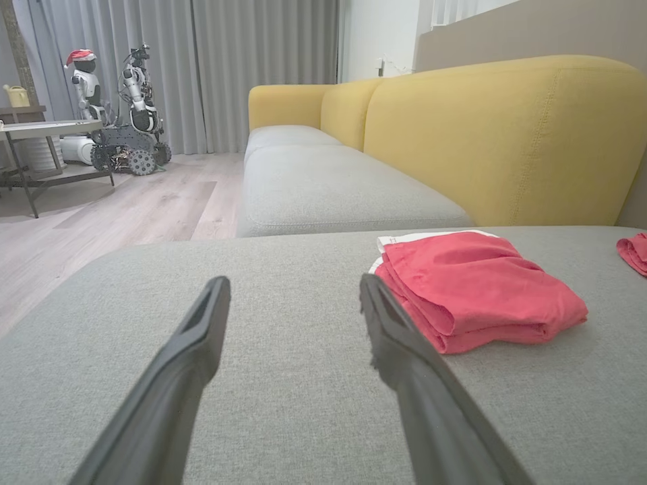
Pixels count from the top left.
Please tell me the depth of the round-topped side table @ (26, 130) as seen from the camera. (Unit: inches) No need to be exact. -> 60 inches.
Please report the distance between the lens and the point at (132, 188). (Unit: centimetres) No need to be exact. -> 221 centimetres.
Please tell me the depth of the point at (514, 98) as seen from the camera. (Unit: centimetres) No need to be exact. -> 76 centimetres.
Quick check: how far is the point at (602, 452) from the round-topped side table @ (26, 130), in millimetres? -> 2278 millimetres.
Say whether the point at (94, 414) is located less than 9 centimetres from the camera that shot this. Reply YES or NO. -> NO.
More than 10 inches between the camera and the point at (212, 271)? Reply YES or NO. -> YES.
